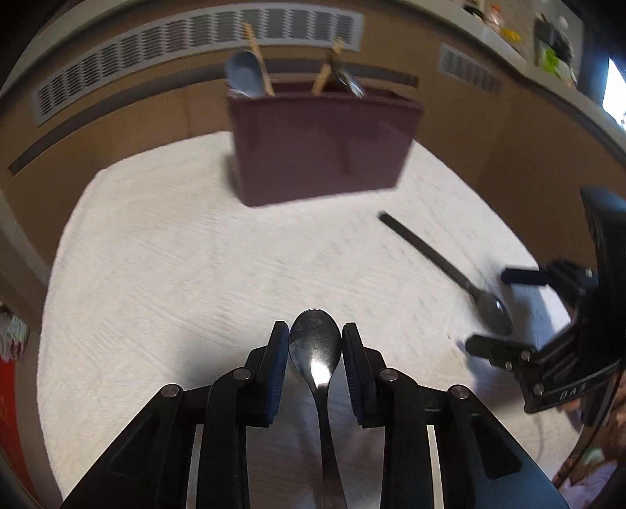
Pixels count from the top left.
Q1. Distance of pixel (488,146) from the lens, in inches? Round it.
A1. I'd estimate 22 inches.

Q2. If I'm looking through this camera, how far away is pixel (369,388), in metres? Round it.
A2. 0.07 metres from the camera.

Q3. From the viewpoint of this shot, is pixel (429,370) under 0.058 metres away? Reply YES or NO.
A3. NO

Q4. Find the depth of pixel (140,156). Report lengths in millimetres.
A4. Somewhere near 284 millimetres.

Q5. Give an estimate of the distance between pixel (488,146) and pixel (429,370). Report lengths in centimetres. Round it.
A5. roughly 78 centimetres

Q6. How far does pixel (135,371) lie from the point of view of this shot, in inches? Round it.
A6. Depth: 5 inches.

